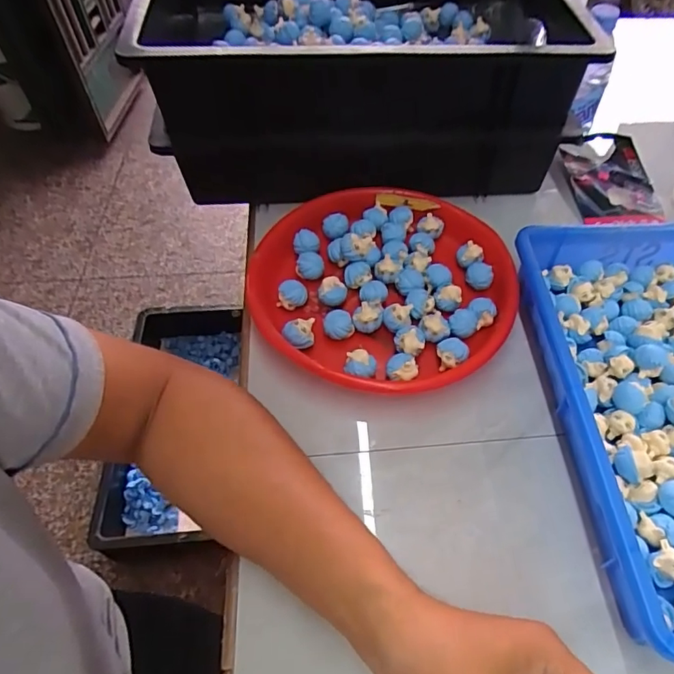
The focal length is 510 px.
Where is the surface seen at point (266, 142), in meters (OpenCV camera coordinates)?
(-0.068, -0.192, 0.520)

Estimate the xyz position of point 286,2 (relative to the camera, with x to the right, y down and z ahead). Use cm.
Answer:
(-5.4, -37.5, 59.0)

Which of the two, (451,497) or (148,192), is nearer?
(451,497)

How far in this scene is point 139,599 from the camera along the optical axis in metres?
0.52

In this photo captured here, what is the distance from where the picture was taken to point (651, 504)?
358 millimetres

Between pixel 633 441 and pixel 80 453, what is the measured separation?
41.5cm

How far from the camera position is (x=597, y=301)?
475 mm

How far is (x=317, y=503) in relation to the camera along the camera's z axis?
32.4cm

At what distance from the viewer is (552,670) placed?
255 millimetres

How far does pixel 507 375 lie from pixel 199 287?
3.895 feet

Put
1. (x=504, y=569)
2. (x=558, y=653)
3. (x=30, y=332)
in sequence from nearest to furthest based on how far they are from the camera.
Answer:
(x=558, y=653), (x=30, y=332), (x=504, y=569)

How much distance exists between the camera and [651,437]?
0.39 metres

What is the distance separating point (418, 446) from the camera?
41.8 cm

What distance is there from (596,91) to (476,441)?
0.49 metres

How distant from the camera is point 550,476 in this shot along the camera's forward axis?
0.40m

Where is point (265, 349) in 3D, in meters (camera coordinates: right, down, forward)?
(-0.064, 0.012, 0.475)

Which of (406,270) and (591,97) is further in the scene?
(591,97)

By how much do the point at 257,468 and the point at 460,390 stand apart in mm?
198

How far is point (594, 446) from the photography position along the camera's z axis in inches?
15.04

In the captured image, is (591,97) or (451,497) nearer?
(451,497)

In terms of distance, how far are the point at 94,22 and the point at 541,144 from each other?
164.0 centimetres

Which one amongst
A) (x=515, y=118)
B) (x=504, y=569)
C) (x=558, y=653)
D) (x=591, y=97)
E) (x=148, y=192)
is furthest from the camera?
(x=148, y=192)

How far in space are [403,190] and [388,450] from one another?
29.1 centimetres
